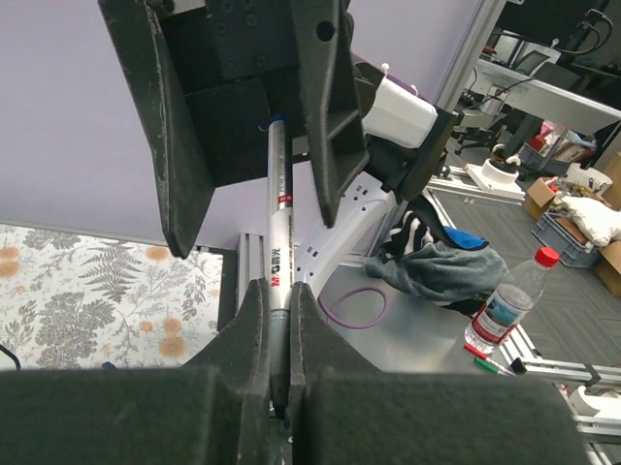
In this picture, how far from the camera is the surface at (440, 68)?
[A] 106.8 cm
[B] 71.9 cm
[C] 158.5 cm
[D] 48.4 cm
B
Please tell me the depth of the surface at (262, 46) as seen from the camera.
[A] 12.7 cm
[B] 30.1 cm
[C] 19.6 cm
C
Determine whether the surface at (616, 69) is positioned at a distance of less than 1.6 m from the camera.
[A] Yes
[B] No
B
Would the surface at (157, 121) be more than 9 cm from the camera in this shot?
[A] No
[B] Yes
B
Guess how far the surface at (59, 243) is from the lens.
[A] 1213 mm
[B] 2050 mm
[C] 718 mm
C
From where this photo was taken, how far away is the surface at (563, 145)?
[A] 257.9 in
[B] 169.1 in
B
